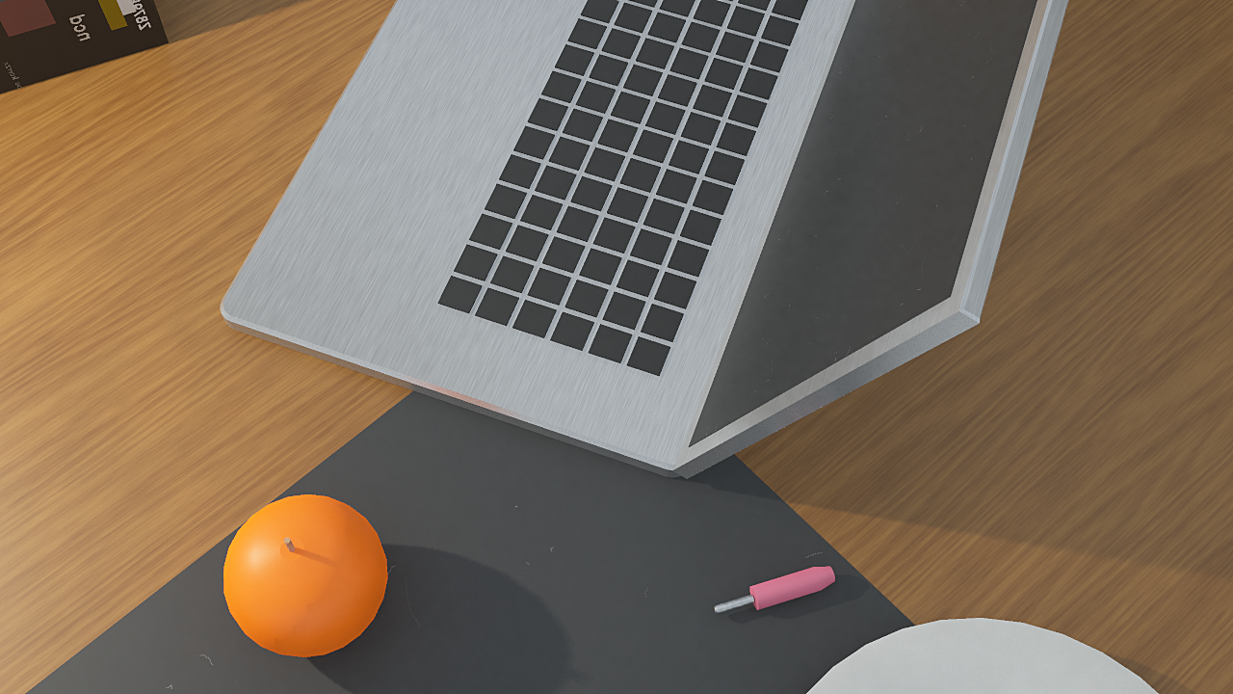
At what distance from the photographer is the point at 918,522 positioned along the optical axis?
2.057 ft

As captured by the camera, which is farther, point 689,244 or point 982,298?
point 689,244

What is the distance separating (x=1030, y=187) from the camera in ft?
2.344

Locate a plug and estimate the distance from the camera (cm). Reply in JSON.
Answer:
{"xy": [782, 589], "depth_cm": 60.0}

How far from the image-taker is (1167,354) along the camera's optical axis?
66.9 cm

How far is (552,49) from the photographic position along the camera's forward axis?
0.738 meters

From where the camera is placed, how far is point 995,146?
18.89 inches

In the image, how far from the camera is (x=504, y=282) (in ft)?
2.193

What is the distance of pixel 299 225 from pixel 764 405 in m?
0.261

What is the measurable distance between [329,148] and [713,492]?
0.261 m

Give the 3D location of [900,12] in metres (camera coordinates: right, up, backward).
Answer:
(0.133, 0.157, -0.660)

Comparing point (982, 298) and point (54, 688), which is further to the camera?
point (54, 688)

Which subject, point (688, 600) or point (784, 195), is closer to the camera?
point (688, 600)

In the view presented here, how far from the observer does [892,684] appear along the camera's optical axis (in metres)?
0.580

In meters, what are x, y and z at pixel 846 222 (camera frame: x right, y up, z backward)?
(0.095, 0.052, -0.579)

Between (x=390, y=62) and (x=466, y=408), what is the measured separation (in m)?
0.202

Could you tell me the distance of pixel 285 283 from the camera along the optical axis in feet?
2.192

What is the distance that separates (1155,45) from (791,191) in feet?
0.792
